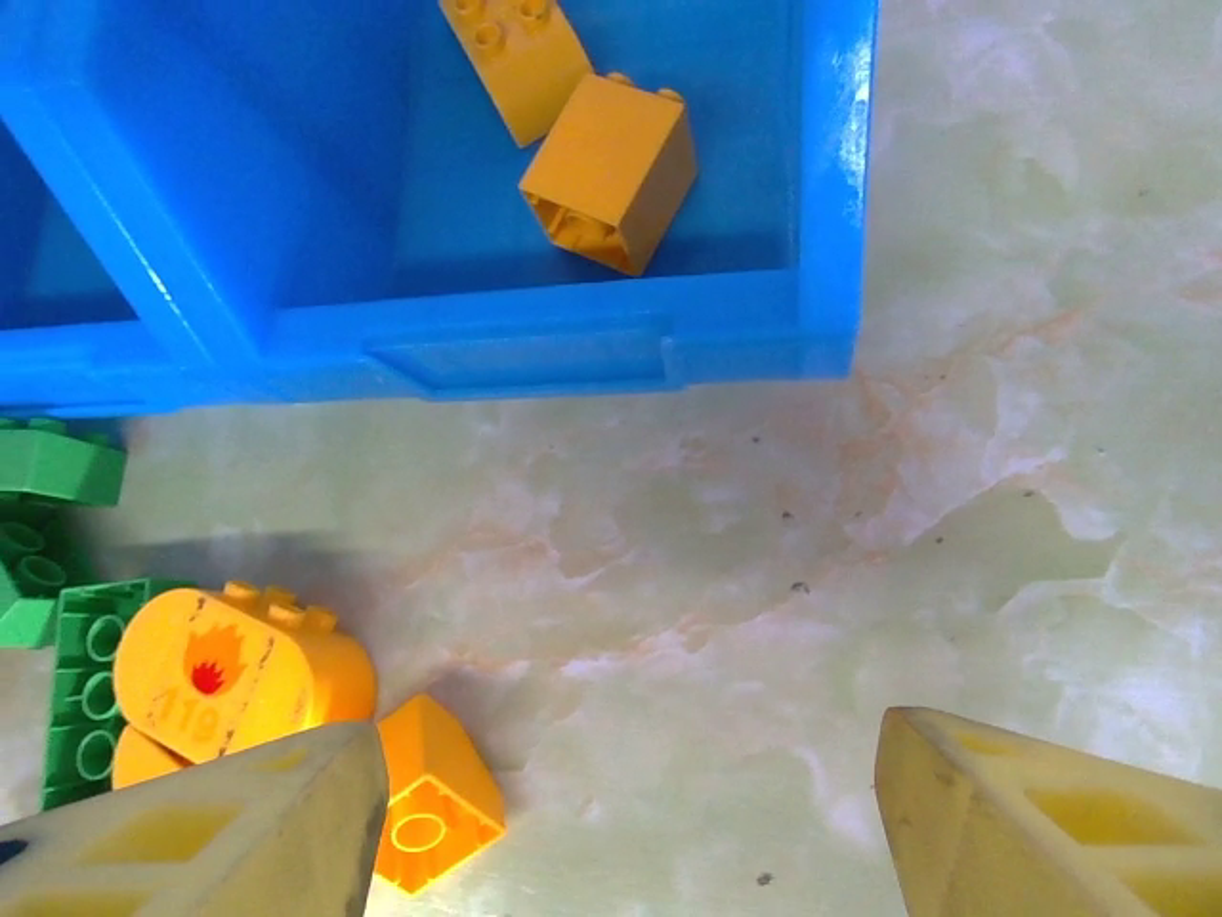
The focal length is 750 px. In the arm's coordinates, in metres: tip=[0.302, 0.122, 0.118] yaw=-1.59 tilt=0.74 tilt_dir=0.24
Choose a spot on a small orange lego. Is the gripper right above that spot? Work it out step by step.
Small orange lego: at (447, 807)
Spot straight below the gripper: (725, 707)
Error right in the picture: about -0.070 m
Error up in the picture: about -0.023 m
Picture right, in the arm's axes = (cos(yaw), sin(yaw)) = (cos(-1.59), sin(-1.59)) = (-0.019, -1.000)
Picture up, in the arm's axes = (-sin(yaw), cos(yaw)) = (1.000, -0.019)
Move = error right * picture right + error up * picture up = -0.070 * (-0.019, -1.000) + (-0.023) * (1.000, -0.019) = (-0.022, 0.070) m
Goal = tip + move = (0.302, 0.122) + (-0.022, 0.070) = (0.280, 0.192) m
Distance to move = sqrt((-0.022)^2 + 0.070^2) = 0.073 m
Lined up (within 0.02 m)? 0.073 >= 0.02, so no
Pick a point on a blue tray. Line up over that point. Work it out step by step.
Blue tray: at (287, 176)
Spot straight below the gripper: (725, 707)
Error right in the picture: about -0.098 m
Error up in the picture: about 0.134 m
Picture right, in the arm's axes = (cos(yaw), sin(yaw)) = (cos(-1.59), sin(-1.59)) = (-0.019, -1.000)
Picture up, in the arm's axes = (-sin(yaw), cos(yaw)) = (1.000, -0.019)
Move = error right * picture right + error up * picture up = -0.098 * (-0.019, -1.000) + 0.134 * (1.000, -0.019) = (0.136, 0.095) m
Goal = tip + move = (0.302, 0.122) + (0.136, 0.095) = (0.438, 0.217) m
Distance to move = sqrt(0.136^2 + 0.095^2) = 0.166 m
Lined up before the move (within 0.02 m)? 0.166 >= 0.02, so no
